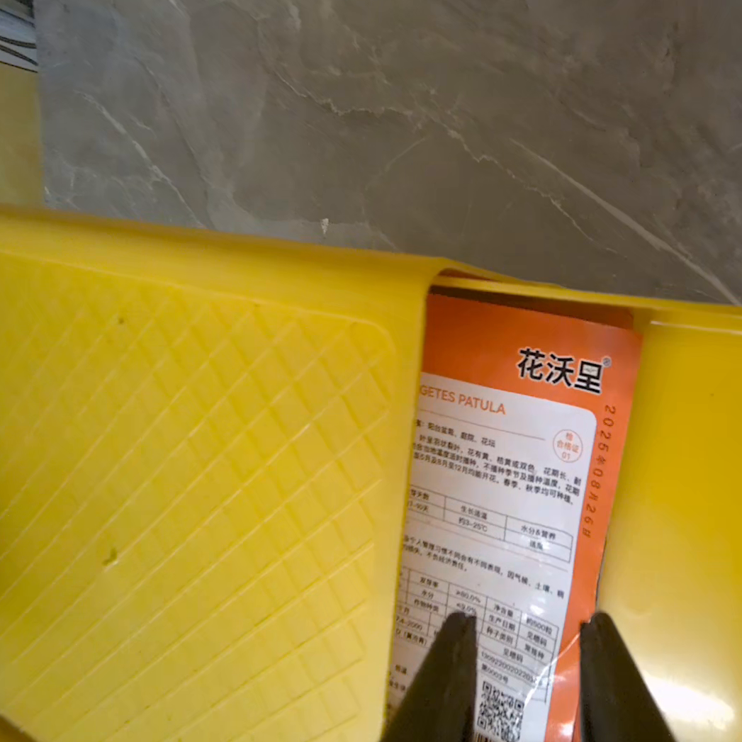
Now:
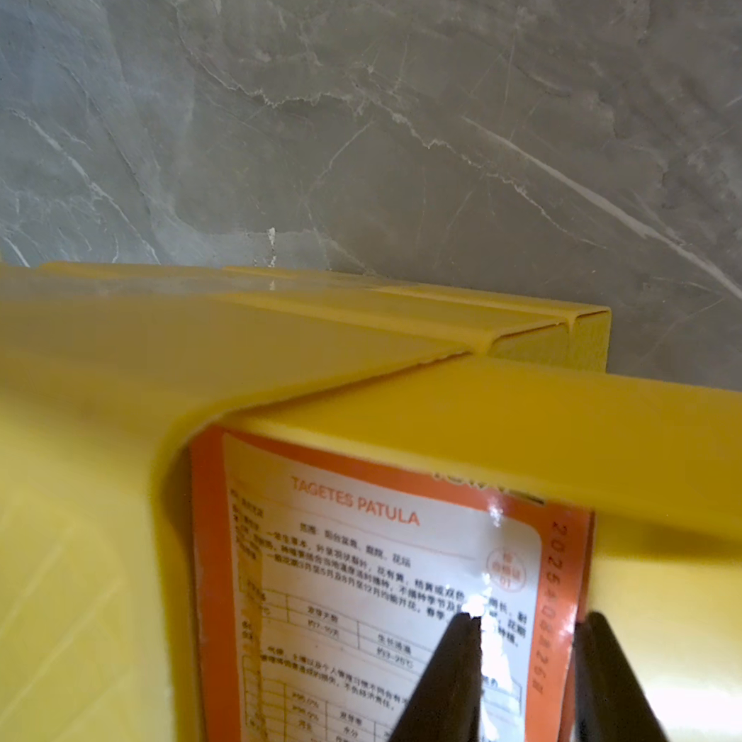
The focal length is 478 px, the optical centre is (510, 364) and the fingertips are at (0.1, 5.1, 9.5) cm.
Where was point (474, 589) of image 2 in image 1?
[542, 462]
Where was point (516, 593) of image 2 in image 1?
[574, 463]
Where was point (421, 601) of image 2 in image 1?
[500, 474]
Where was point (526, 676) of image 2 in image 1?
[578, 527]
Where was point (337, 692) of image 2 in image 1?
[420, 560]
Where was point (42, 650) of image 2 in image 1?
[274, 446]
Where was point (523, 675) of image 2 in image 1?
[575, 527]
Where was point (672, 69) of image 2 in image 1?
[689, 116]
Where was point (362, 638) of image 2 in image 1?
[447, 511]
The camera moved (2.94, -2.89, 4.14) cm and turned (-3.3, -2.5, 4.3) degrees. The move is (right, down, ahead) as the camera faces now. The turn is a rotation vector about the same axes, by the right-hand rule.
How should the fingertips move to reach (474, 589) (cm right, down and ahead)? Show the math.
Match in image 1: (542, 462)
Lens distortion: small
With the camera's turn undone = (542, 462) rotated by (3.3, 2.5, -4.3) degrees = (569, 431)
Parallax in y = 431 − 589 = -158 px
Pixels from centre = 431 − 364 = 67 px
Depth = (focal length × move down − pixels from centre × move ahead) ÷ parallax = (478 × (-2.89) − 67 × 4.14) ÷ (-158) = (-1381.42 − 277.38) ÷ (-158) = -1658.8 ÷ (-158) = 10.5 cm
Right of the camera ≈ -0.8 cm
Down from the camera ≈ 4.6 cm
From the fingertips = (right, down, depth) − fingertips = (-0.8, 4.6, 10.5) − (0.1, 5.1, 9.5) = (-0.9, -0.5, 1.0) cm
Between the fingers? maybe
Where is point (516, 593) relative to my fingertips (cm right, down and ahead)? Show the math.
Match in image 1: (574, 463)
Lens distortion: small
With the camera's turn undone = (574, 463) rotated by (3.3, 2.5, -4.3) degrees = (601, 429)
Parallax in y = 429 − 593 = -164 px
Pixels from centre = 429 − 364 = 65 px
Depth = (focal length × move down − pixels from centre × move ahead) ÷ parallax = (478 × (-2.89) − 65 × 4.14) ÷ (-164) = (-1381.42 − 269.1) ÷ (-164) = -1650.52 ÷ (-164) = 10.1 cm
Right of the camera ≈ 0.1 cm
Down from the camera ≈ 4.5 cm
From the fingertips = (right, down, depth) − fingertips = (0.1, 4.5, 10.1) − (0.1, 5.1, 9.5) = (0.0, -0.6, 0.6) cm
Between the fingers? maybe
